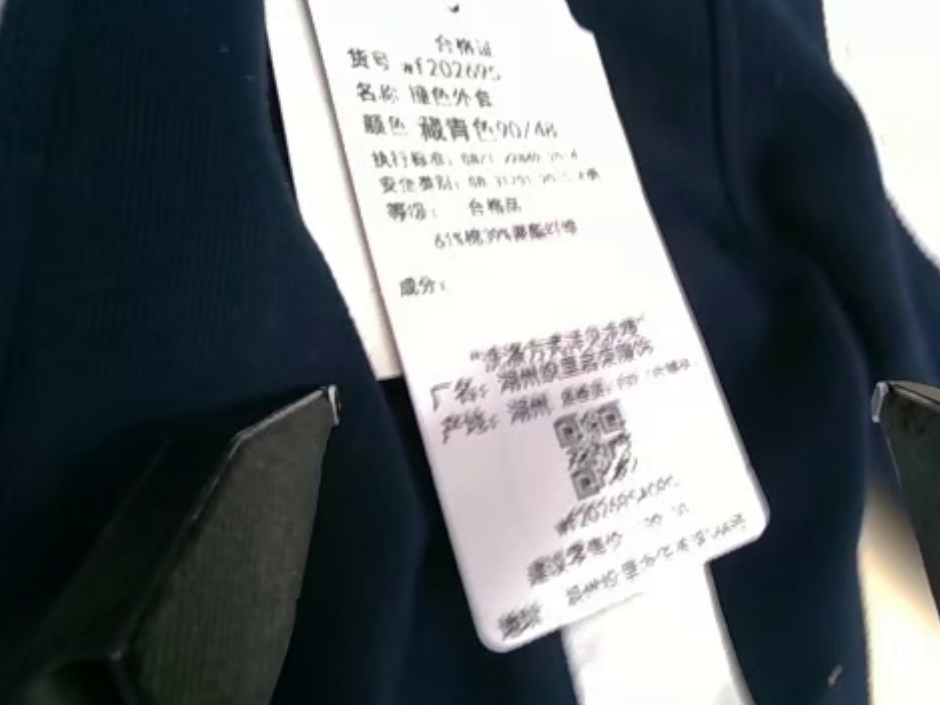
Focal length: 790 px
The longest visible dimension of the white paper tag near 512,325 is 10.2 centimeters.
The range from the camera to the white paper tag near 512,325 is 12.6 centimeters.
